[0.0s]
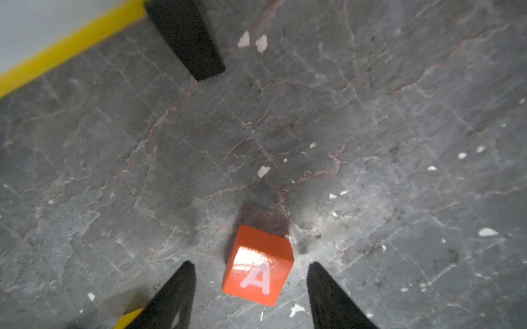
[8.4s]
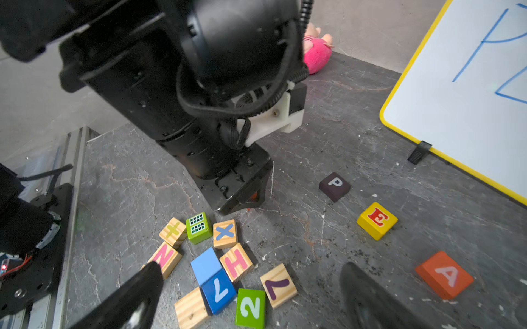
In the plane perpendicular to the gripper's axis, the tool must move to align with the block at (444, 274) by 18.5cm to the right and 8.2cm down.
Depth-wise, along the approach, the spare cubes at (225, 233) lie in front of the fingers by 11.5cm.
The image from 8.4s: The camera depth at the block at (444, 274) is 18.0cm.
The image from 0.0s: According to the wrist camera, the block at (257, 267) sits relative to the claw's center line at 0.4cm up.
